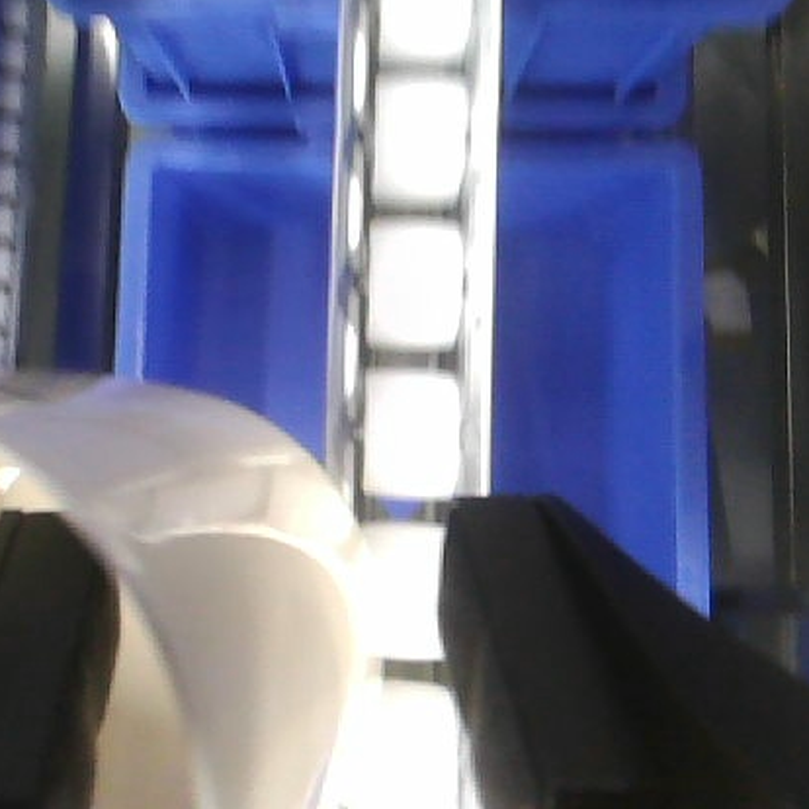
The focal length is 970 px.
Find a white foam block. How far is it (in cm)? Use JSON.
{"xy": [415, 253], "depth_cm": 23.2}
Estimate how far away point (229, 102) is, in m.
0.610
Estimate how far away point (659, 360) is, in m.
0.590
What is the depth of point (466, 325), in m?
0.232
